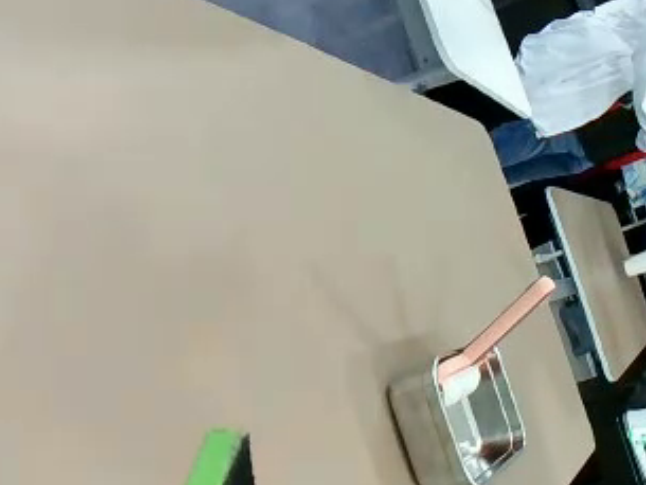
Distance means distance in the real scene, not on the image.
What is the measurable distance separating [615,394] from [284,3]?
1738mm

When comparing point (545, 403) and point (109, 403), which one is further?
point (545, 403)

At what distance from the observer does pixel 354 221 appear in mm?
747

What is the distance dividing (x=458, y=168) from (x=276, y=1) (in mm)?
1777

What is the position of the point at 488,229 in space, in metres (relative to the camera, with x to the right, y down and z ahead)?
(0.238, -0.018, 1.097)

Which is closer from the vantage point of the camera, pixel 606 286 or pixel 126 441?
pixel 126 441

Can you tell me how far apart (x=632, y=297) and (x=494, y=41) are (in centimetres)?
142.4

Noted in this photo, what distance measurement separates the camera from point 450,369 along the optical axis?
26.87 inches

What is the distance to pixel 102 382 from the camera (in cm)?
41.8

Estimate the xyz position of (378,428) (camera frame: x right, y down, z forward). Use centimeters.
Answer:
(4.4, 16.0, 64.7)

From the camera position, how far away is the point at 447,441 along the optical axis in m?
0.632

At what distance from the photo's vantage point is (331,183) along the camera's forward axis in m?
0.735

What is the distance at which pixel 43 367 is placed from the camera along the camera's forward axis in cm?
38.6

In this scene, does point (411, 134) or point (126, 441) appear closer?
point (126, 441)

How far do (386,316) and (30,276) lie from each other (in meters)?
0.405

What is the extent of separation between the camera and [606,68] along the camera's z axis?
72.31 inches

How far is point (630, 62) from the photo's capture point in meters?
1.784
